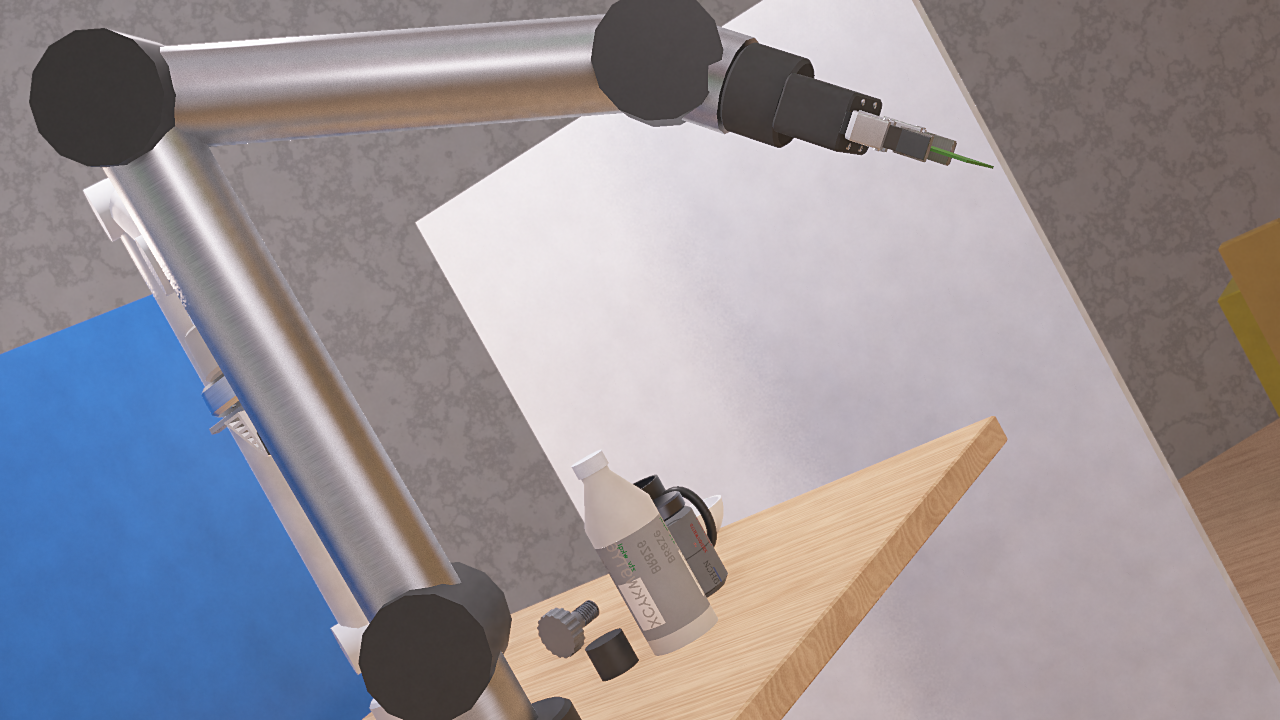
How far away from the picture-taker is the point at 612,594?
1.789m

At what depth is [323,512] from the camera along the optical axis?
1227 mm

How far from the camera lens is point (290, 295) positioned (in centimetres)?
124.2

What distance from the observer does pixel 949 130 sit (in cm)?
188.1

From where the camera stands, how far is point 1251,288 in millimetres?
2957

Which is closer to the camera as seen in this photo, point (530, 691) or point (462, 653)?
point (462, 653)

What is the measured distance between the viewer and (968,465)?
5.053 feet

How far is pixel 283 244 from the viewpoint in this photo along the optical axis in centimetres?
398.0

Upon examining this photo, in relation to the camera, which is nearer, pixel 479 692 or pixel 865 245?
pixel 479 692

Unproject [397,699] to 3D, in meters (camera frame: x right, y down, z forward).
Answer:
(-0.180, 0.252, 1.217)

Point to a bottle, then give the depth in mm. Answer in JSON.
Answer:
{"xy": [642, 558], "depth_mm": 1389}

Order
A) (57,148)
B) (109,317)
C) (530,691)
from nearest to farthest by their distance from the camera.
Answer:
(57,148) < (530,691) < (109,317)

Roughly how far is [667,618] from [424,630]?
10.16 inches

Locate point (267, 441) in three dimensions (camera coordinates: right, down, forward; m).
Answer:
(-0.281, 0.061, 1.235)

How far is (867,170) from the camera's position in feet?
6.381

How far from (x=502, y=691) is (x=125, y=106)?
514 mm

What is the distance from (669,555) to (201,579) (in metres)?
0.730

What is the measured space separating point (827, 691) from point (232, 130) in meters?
1.290
